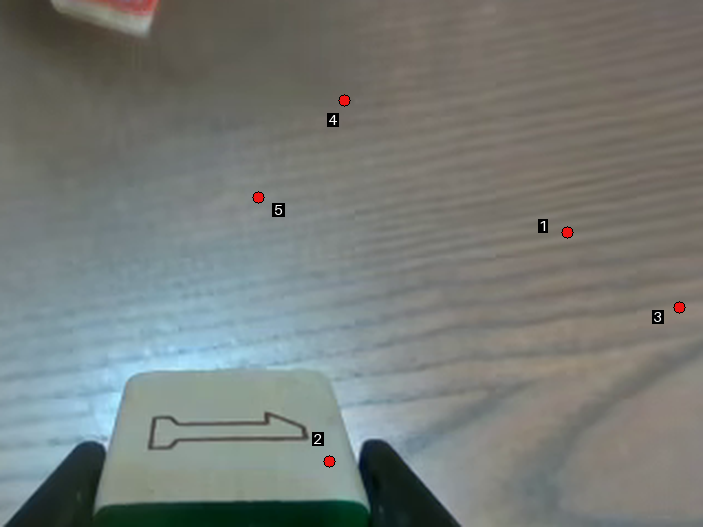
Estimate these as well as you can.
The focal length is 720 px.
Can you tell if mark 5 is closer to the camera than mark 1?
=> Yes
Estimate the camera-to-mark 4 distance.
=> About 23.1 centimeters
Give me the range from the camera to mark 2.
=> About 8.5 centimeters
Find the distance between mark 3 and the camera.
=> About 28.1 centimeters
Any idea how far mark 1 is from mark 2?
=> About 19.6 centimeters
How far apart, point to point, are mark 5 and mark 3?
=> About 15.9 centimeters
